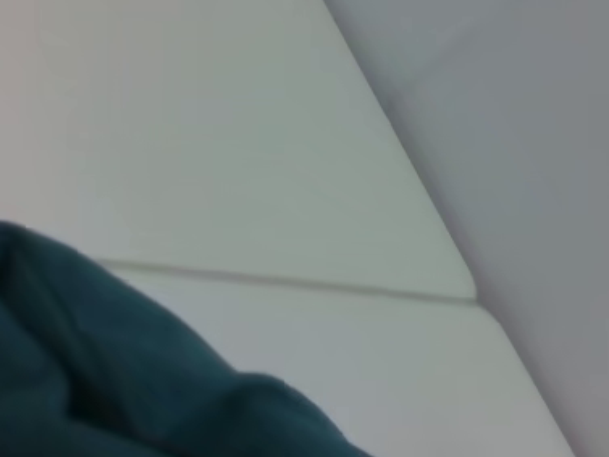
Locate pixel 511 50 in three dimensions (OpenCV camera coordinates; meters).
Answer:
(0.171, -0.148, 0.823)

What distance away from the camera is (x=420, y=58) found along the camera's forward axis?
87.1cm

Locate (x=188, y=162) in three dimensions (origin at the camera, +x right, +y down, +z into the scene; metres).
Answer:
(-0.067, -0.038, 0.567)

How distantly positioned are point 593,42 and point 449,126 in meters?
0.134

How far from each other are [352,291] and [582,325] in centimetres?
22.4

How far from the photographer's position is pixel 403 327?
64.9 cm

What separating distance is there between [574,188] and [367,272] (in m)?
0.215

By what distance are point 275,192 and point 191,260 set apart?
0.126m

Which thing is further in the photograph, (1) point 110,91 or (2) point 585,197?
(2) point 585,197

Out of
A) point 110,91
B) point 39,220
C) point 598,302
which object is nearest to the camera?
point 39,220

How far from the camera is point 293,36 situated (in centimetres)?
80.7

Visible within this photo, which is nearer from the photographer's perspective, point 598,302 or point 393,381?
point 393,381

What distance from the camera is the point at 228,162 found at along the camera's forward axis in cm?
60.3

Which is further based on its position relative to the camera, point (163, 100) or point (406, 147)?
point (406, 147)

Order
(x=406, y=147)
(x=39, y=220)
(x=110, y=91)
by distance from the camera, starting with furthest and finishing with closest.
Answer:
1. (x=406, y=147)
2. (x=110, y=91)
3. (x=39, y=220)

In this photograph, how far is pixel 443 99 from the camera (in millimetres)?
854

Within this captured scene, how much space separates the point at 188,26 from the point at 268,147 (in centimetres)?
10.3

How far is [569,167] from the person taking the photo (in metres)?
0.782

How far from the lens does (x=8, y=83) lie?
48.4cm

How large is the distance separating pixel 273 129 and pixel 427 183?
21.5cm

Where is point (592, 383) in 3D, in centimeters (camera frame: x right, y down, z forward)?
(21.4, 11.5, 74.7)

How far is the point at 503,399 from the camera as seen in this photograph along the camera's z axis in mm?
698

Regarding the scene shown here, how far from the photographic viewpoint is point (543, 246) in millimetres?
784
